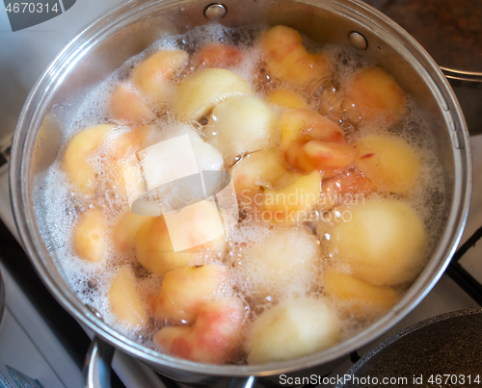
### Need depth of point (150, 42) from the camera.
approx. 416 millimetres

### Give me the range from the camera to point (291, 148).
approx. 366 millimetres

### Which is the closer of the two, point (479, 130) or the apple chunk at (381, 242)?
the apple chunk at (381, 242)

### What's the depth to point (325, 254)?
approx. 349 millimetres

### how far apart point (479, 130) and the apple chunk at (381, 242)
approx. 153 millimetres

